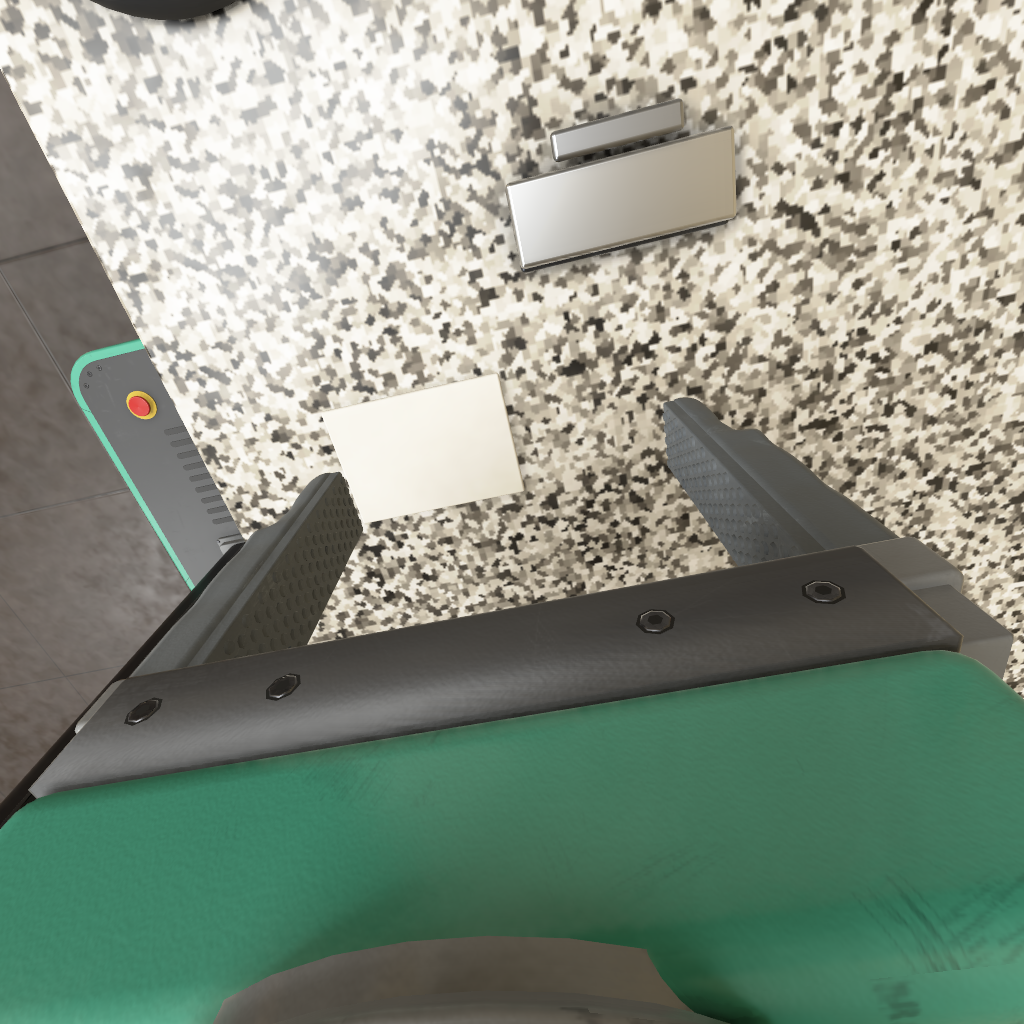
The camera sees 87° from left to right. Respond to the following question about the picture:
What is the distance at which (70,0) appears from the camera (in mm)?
195

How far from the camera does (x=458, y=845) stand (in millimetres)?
47

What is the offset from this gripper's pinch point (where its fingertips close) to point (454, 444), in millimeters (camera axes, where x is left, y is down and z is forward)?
(27, -19, 86)

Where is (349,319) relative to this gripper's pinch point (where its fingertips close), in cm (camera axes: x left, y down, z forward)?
(7.2, -7.4, 6.1)

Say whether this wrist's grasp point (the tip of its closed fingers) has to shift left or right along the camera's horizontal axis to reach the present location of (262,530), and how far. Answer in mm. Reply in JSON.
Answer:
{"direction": "left", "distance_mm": 68}

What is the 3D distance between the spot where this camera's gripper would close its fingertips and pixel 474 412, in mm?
87

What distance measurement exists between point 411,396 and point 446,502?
59mm

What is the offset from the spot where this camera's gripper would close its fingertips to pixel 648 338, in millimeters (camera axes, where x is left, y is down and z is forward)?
(-67, -67, 66)

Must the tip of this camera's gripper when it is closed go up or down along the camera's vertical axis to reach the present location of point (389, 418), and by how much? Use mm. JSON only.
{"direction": "up", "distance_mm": 31}

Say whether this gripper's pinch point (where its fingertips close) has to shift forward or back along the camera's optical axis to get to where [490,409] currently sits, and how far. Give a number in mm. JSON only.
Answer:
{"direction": "forward", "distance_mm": 78}

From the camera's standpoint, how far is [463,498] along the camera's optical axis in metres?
0.285

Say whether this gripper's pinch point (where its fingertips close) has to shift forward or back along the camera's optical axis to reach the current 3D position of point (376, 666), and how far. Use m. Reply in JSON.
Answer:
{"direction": "back", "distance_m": 0.113}

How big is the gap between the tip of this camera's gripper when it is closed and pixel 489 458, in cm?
9.1

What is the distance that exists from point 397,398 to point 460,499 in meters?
0.062

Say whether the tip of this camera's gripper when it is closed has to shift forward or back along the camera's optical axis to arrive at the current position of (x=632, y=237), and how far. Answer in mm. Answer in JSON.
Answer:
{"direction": "forward", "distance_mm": 35}

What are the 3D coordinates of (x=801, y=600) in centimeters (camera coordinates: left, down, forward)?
(-3.6, 1.1, 6.6)

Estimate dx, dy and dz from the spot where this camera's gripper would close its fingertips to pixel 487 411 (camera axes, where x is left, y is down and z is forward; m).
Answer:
(0.010, -0.035, 0.079)

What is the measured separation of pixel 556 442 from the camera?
274mm

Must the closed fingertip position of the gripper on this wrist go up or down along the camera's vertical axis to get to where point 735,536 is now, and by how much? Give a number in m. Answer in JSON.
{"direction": "down", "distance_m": 0.021}

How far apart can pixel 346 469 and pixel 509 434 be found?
0.086m
